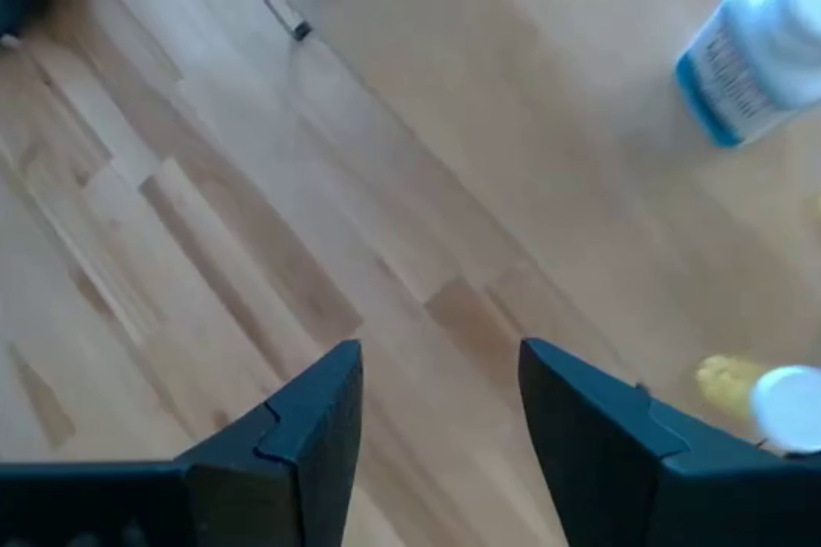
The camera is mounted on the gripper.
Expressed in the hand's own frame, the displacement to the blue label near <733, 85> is 11 cm right, 6 cm up and 10 cm forward.
